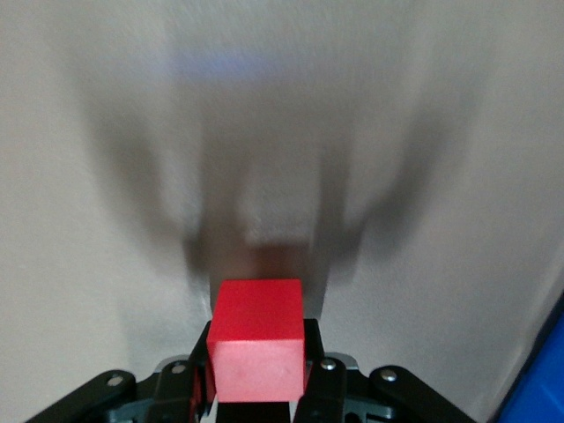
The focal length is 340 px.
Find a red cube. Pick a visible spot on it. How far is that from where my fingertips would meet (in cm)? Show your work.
Where the fingertips would meet: at (261, 337), depth ≈ 16.4 cm
Red cube: at (256, 337), depth ≈ 12.4 cm
Ahead = object depth − fingertip depth = 12.4 − 16.4 = -4.0 cm
Right of the fingertips ≈ 0.1 cm
Down from the fingertips ≈ -1.4 cm
Distance = √(ahead² + right² + down²) = √((-4.0)² + 0.1² + (-1.4)²) = 4.2 cm
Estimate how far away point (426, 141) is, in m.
0.13
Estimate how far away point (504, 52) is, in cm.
11.5
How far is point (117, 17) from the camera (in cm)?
10.5
